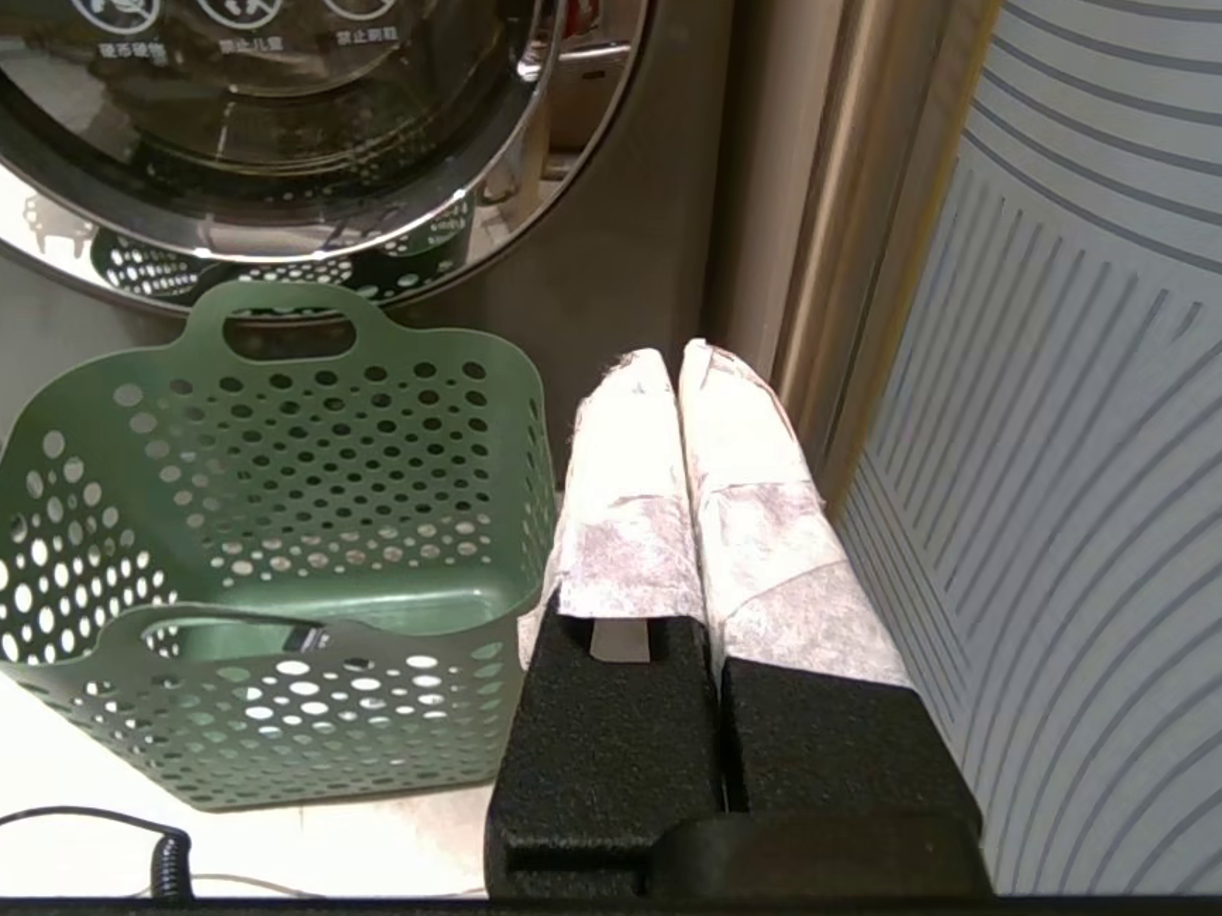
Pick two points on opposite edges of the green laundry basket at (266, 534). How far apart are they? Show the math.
Real size ≈ 40.3 cm
Edges: (183, 799), (343, 291)
Apparent size = sqrt((343 - 183)^2 + (799 - 291)^2) = 533 px
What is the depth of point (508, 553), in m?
0.857
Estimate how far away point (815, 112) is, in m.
0.684
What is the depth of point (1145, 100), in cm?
24.6
